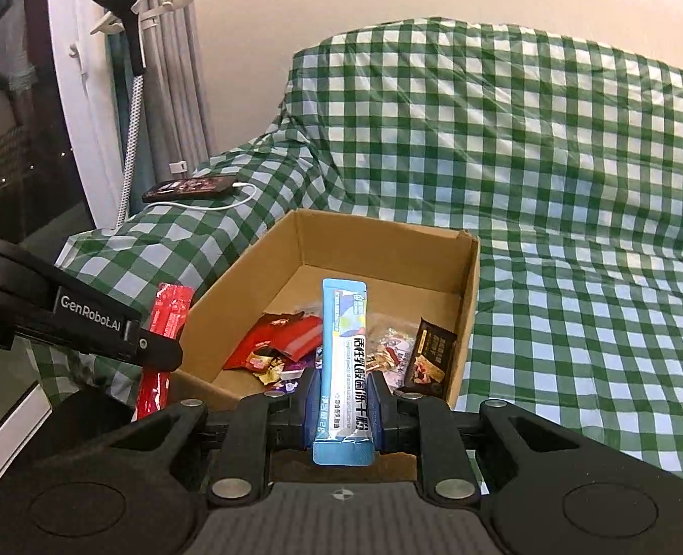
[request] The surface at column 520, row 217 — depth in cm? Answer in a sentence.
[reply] I'd say 71.6 cm.
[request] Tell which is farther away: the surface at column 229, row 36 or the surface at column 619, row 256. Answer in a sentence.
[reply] My answer is the surface at column 229, row 36.
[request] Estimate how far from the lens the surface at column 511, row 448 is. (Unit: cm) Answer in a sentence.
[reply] I'd say 6.6 cm.
